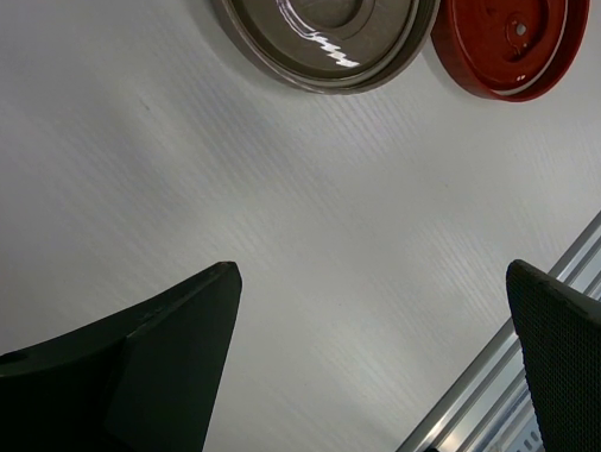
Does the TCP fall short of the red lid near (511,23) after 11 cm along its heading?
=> yes
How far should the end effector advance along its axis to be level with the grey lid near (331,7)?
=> approx. 0.138 m
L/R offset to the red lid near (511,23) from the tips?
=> right: 0.086 m
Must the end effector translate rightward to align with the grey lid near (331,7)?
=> no
